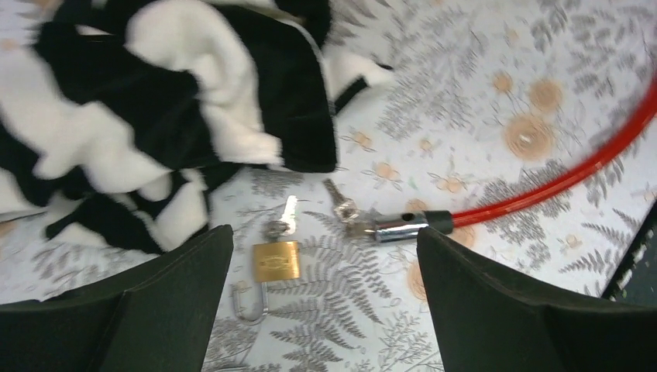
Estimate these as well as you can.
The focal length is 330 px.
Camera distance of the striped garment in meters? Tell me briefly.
The striped garment appears at a camera distance of 0.216 m.
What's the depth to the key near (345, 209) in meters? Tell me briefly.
The z-distance from the camera to the key near (345, 209) is 0.287 m.
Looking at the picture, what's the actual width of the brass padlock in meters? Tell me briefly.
Measured across, the brass padlock comes to 0.037 m.
